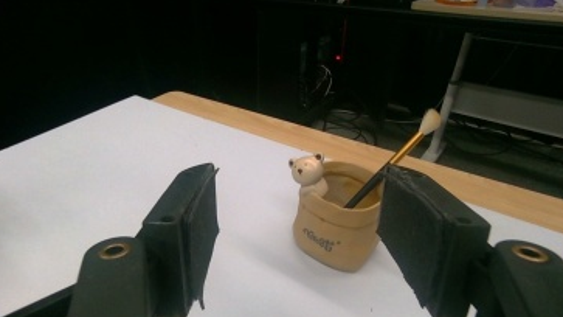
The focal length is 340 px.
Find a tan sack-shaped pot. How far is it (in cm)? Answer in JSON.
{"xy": [334, 230], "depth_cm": 28.6}
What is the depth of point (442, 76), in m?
1.739
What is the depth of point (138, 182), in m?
0.448
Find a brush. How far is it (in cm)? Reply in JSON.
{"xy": [430, 121], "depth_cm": 27.9}
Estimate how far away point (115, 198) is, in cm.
42.1
